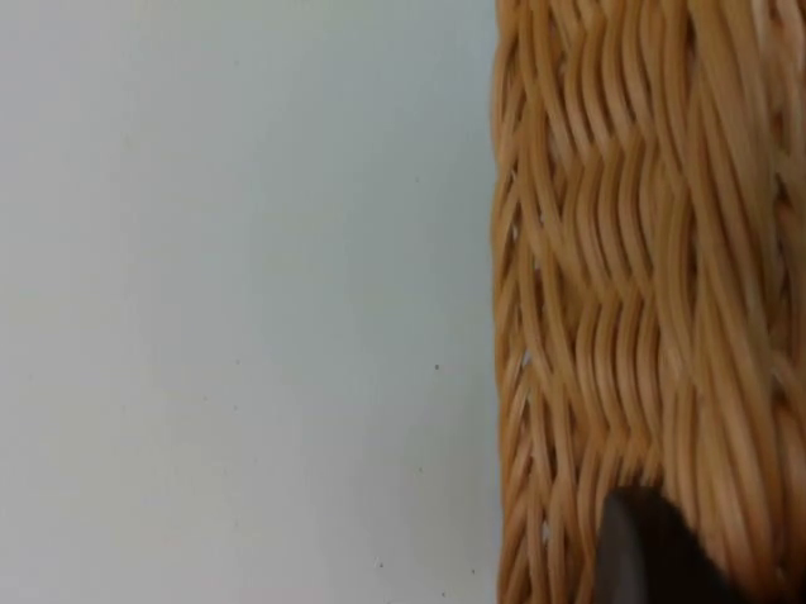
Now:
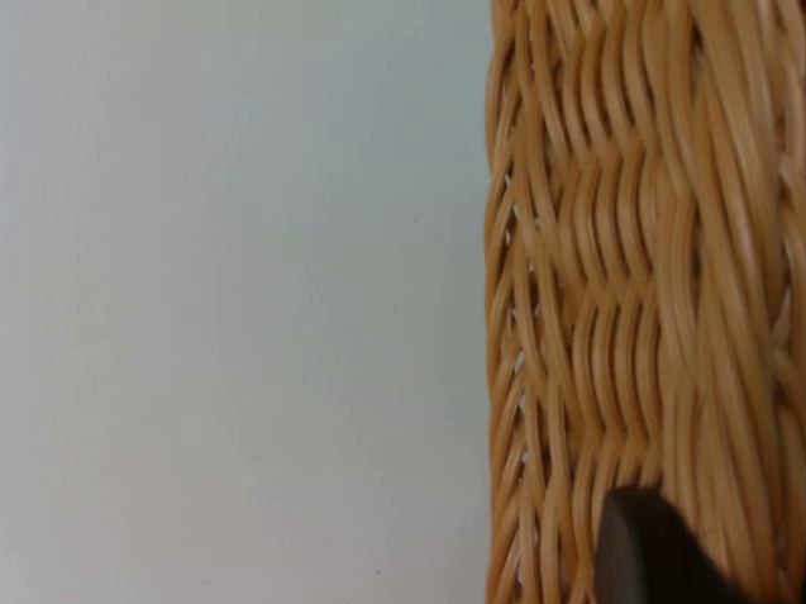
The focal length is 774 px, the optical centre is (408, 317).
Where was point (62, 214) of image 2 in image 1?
out of view
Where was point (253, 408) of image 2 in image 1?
[75, 182]
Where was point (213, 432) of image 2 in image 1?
[25, 210]
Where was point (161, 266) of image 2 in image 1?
out of view
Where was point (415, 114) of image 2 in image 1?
out of view
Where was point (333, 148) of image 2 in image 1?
out of view
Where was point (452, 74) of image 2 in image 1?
out of view
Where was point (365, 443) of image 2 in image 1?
[219, 223]
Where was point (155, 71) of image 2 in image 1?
out of view
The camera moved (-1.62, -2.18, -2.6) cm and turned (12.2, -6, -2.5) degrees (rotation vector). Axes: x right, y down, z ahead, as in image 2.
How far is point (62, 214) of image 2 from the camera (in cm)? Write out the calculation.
In image 1: out of view, so can't triangulate
Depth by eye ≈ 23.1 cm
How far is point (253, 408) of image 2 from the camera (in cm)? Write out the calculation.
In image 1: (75, 182)
Lens distortion: small
With the camera's turn undone = (75, 182) rotated by (-12.2, 6, 2.5) degrees = (174, 338)
Disparity in x = 174 − 253 = -79 px
Pixels from centre = 174 − 408 = -234 px
Depth = (focal length × move right − pixels from centre × move ahead) / disparity = (774 × (-1.62) − (-234) × (-2.6)) / (-79) = (-1253.88 − 608.4) / (-79) = -1862.28 / (-79) = 23.6 cm
